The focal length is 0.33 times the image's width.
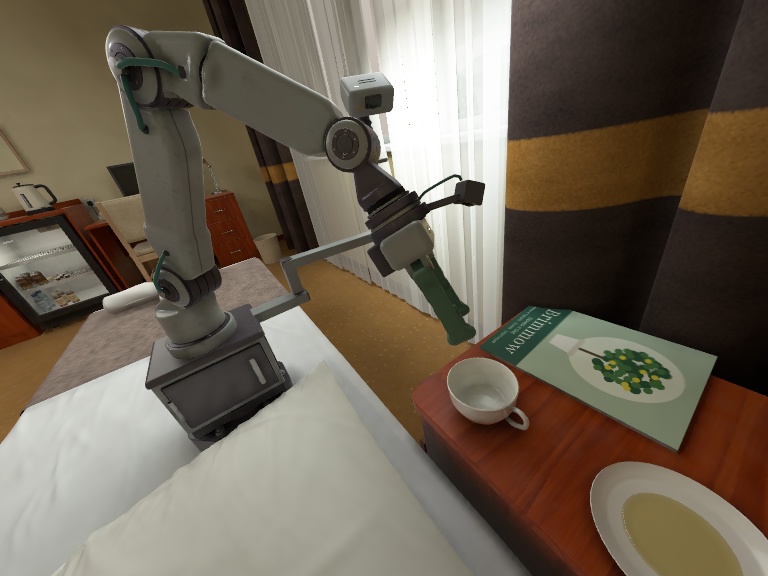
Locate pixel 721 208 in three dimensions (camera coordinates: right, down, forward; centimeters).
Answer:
(51.1, -12.0, 42.1)

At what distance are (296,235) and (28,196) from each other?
207.6 cm

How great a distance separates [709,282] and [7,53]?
4324mm

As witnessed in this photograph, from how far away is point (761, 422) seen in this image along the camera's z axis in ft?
1.277

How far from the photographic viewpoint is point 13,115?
2299mm

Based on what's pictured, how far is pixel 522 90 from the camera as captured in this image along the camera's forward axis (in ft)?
1.690

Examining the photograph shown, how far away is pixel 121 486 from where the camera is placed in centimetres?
54.9

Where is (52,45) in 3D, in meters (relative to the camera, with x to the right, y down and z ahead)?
(-2.735, -2.001, 2.296)

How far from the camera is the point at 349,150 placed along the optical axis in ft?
0.867

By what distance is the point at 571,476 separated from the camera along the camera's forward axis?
37.3 cm

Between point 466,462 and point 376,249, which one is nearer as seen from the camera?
point 376,249

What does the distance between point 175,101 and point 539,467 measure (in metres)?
0.653

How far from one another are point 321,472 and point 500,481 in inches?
9.57

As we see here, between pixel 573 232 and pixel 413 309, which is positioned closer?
pixel 573 232

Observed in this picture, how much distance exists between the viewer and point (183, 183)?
0.363 m

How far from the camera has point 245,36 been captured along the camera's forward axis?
1.961 m

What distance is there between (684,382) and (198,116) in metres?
3.992

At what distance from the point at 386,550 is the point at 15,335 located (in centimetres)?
369.9

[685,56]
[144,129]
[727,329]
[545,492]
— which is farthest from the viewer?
[727,329]

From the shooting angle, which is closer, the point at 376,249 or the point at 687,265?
the point at 376,249

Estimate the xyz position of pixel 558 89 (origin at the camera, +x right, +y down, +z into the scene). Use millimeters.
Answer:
(299, -341, 477)

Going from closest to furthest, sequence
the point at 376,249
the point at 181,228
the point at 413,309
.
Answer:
the point at 376,249, the point at 181,228, the point at 413,309

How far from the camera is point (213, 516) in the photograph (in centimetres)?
30.6
